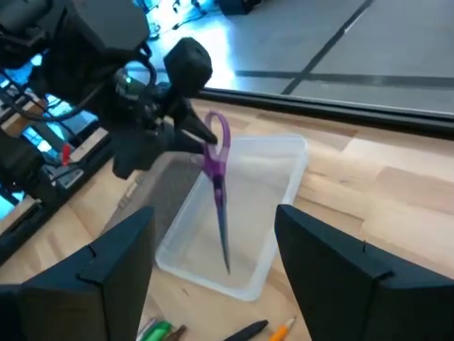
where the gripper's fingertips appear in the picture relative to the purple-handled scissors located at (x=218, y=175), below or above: below
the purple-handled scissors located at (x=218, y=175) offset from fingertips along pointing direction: 26.5 cm
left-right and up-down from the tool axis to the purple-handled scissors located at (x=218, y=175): 2.1 cm to the right / 8.8 cm down
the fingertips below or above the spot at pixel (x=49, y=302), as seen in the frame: above
